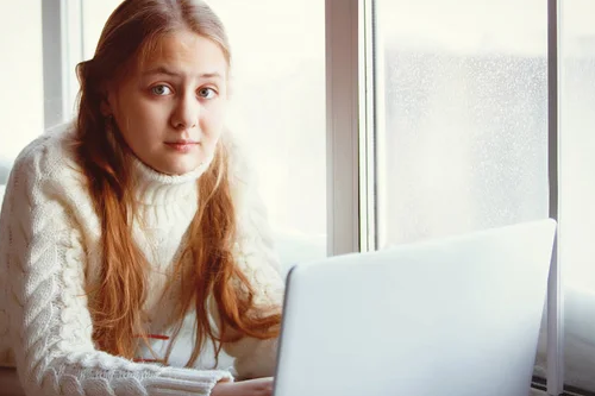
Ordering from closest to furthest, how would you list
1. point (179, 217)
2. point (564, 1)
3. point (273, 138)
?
point (564, 1)
point (179, 217)
point (273, 138)

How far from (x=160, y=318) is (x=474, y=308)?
570 mm

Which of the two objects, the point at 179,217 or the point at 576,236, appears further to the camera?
the point at 179,217

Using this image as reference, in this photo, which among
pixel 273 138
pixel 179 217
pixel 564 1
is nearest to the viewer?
pixel 564 1

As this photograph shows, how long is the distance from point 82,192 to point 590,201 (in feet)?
2.29

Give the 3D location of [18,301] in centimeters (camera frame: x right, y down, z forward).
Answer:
(-37, 14, 114)

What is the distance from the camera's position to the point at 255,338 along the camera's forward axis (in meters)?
1.31

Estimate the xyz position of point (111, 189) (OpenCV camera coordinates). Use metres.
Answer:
(-0.27, -0.01, 1.26)

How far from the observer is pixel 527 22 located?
3.87 ft

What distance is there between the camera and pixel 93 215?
4.00 ft

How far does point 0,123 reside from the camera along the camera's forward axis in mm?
2246

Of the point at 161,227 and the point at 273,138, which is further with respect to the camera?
the point at 273,138

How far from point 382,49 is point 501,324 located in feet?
1.94

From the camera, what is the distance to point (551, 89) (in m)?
1.15

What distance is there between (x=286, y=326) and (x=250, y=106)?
3.30ft

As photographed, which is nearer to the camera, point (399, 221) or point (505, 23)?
point (505, 23)

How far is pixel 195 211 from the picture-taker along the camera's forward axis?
1.37m

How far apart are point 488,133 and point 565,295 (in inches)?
10.1

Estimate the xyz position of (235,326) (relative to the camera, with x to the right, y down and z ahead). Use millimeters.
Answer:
(-97, 199, 1327)

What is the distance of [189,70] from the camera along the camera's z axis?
1230mm

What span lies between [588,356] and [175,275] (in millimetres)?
613

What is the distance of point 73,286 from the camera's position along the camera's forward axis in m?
1.15

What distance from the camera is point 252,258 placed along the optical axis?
4.52ft
